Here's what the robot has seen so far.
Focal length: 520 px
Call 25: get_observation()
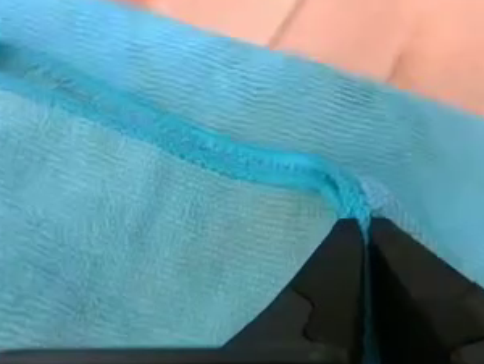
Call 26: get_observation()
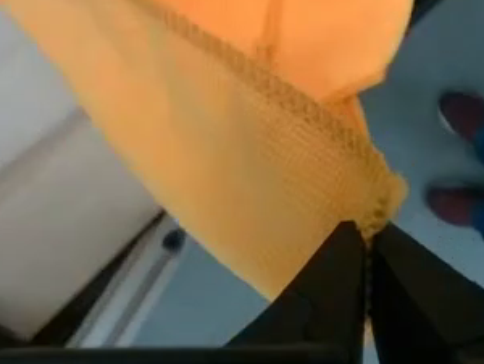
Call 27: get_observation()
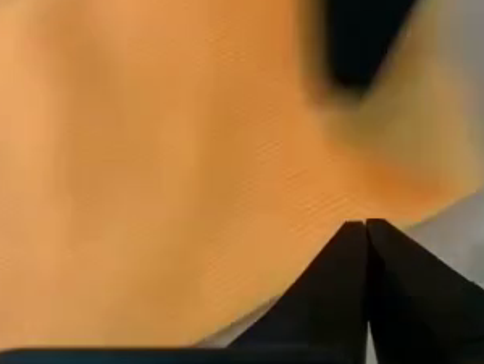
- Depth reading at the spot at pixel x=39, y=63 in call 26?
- Approx. 26 cm
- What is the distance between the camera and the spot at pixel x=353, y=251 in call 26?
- Approx. 9 cm
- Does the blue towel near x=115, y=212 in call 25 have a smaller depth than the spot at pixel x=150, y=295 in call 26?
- Yes
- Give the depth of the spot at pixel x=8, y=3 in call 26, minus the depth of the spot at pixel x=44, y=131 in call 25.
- 5 cm
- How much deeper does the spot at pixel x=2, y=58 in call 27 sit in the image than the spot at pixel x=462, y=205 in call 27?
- Approx. 3 cm
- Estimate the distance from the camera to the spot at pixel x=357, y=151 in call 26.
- Approx. 12 cm
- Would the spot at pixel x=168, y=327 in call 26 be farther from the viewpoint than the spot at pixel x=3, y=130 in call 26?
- Yes
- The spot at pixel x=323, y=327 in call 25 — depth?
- Approx. 6 cm
